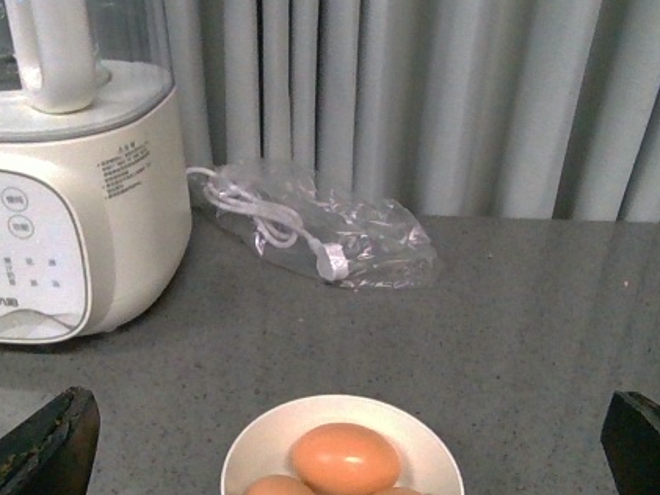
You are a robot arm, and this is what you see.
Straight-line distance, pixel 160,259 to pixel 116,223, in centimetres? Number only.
6.2
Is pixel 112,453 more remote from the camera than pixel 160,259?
No.
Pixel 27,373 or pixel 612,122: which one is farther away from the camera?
pixel 612,122
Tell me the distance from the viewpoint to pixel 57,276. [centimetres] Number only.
39.8
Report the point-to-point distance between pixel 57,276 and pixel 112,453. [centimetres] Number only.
12.0
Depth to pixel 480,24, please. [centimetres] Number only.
58.7
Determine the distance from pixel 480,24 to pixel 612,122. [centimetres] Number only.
17.7
